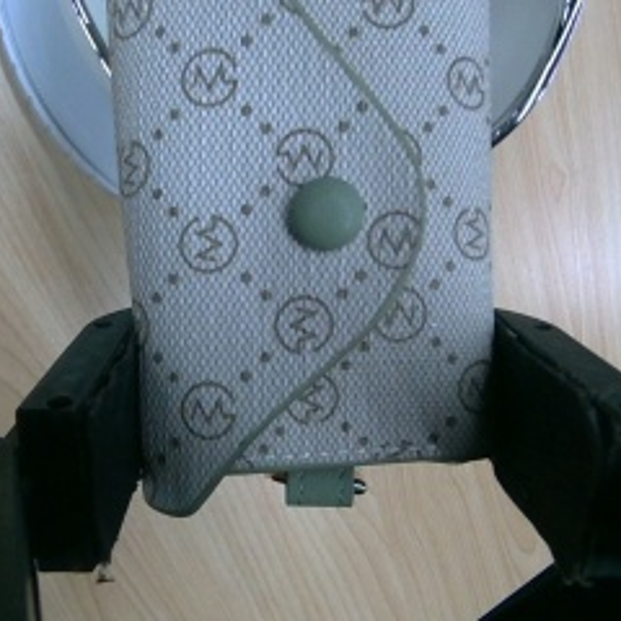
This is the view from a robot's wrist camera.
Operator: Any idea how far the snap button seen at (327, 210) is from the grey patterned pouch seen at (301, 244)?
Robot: Best guess: 0.6 cm.
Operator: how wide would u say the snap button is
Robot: I'd say 1.0 cm.
